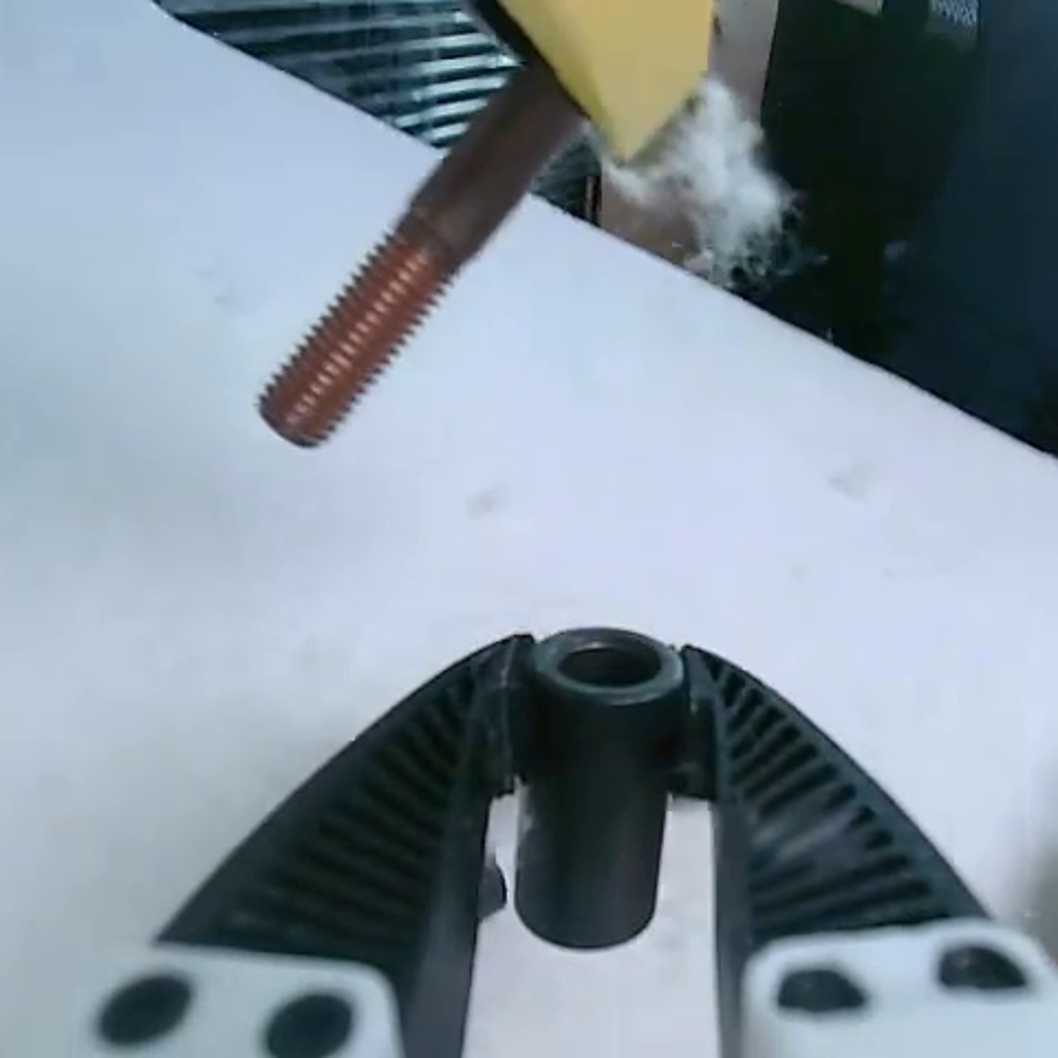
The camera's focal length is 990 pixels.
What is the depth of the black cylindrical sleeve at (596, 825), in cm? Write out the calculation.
Real span ≈ 4.3 cm
Edge pixels: (587, 946), (613, 632)
Span in the image = √((613 − 587)² + (946 − 632)²) = 315 px
Distance = focal length × real span / span in the image = 990 × 4.3 / 315 = 13.5 cm
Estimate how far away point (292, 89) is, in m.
0.605
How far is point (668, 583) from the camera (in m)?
0.331
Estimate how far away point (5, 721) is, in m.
0.237
